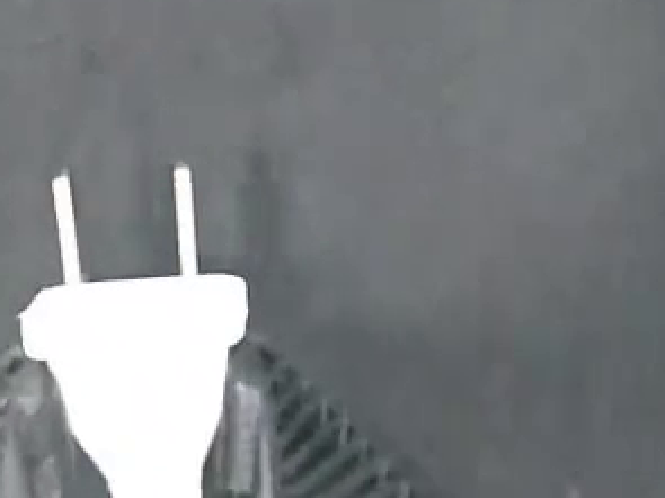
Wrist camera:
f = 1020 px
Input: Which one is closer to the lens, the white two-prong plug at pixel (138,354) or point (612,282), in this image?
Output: white two-prong plug at pixel (138,354)
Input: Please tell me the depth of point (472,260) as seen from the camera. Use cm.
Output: 13.5
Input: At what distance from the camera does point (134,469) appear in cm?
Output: 11.5
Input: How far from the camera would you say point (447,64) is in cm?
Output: 12.7
